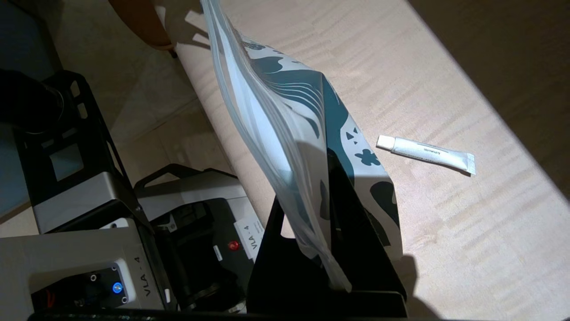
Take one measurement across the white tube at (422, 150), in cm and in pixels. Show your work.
Actual span: about 7.5 cm
Edges: (378, 138), (475, 165)
Span in the image = sqrt((475 - 378)^2 + (165 - 138)^2) = 101 px
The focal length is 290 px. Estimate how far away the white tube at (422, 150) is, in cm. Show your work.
Depth = focal length * actual span / span in the image = 290 * 7.5 / 101 = 21.5 cm
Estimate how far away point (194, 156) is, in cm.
112.1
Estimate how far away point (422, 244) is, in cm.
22.0
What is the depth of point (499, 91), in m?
0.23
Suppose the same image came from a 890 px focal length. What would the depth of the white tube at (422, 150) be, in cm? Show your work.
Depth = focal length * actual span / span in the image = 890 * 7.5 / 101 = 66.1 cm
